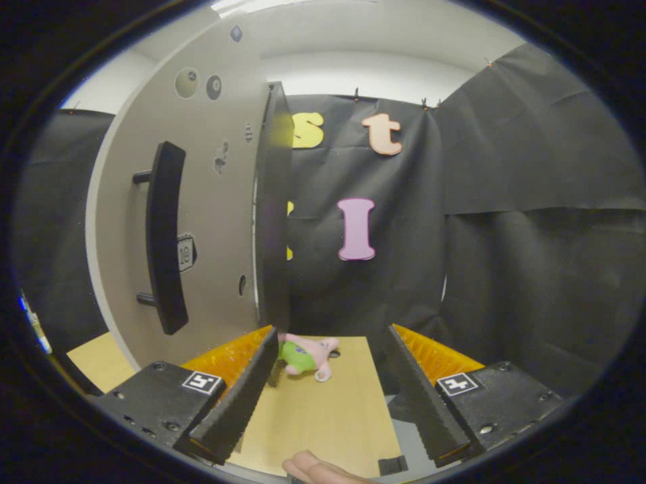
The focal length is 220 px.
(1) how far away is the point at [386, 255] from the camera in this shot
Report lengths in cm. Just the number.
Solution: 90.5
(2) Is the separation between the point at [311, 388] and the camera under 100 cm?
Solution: Yes
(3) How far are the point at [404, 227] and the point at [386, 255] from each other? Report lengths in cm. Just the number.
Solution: 15.8
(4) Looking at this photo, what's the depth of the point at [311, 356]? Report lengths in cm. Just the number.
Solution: 57.9
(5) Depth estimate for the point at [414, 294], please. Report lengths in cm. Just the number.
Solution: 88.6
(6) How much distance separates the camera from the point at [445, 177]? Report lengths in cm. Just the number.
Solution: 82.9
